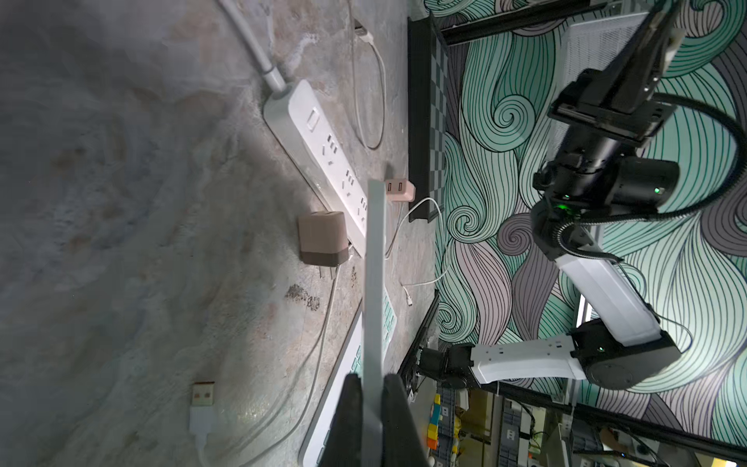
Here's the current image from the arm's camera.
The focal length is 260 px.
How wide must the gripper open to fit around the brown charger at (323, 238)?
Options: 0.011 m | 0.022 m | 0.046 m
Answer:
0.046 m
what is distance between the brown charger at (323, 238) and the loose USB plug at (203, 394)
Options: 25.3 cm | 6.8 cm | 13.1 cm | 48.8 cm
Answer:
13.1 cm
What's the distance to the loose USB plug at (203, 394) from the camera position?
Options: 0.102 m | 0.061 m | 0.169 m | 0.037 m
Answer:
0.169 m
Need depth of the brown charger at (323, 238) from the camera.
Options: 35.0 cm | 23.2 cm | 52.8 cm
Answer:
23.2 cm
